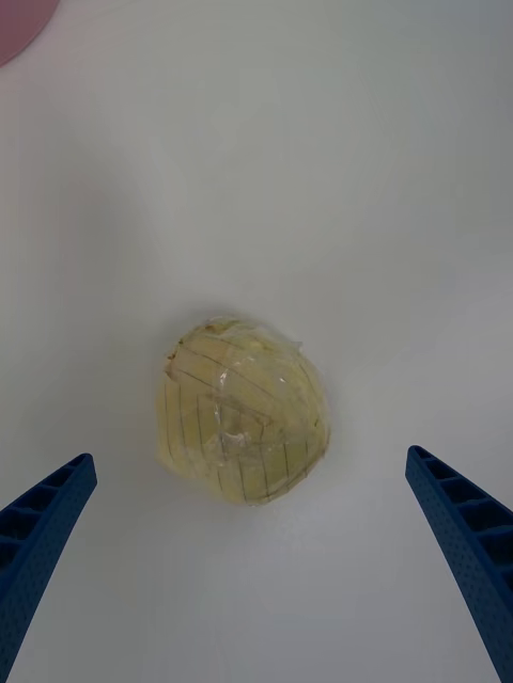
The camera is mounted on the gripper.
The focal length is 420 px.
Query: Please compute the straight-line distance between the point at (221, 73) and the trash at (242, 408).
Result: 16.9 cm
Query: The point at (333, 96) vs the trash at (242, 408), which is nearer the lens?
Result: the trash at (242, 408)
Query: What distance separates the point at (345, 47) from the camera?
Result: 21.3 cm
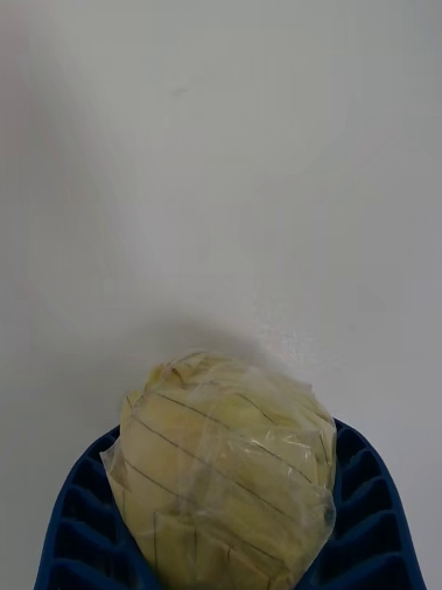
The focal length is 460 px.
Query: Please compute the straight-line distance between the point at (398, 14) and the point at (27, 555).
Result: 22.9 cm
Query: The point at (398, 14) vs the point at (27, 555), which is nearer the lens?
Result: the point at (27, 555)
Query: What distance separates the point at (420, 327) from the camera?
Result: 16.3 cm
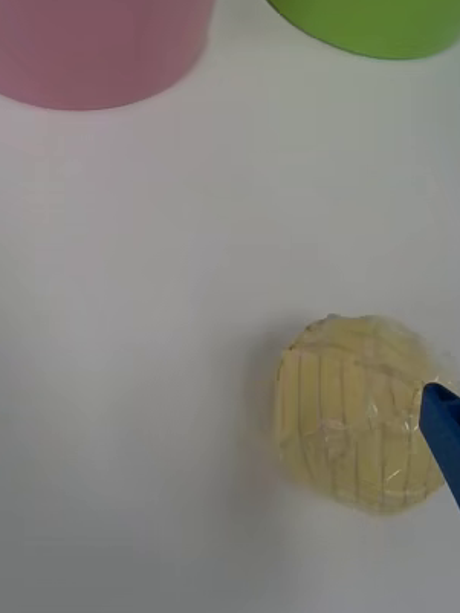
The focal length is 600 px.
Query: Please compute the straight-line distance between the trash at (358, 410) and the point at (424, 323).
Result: 9.4 cm
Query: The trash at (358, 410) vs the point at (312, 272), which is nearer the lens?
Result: the trash at (358, 410)
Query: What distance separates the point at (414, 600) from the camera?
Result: 22.8 cm
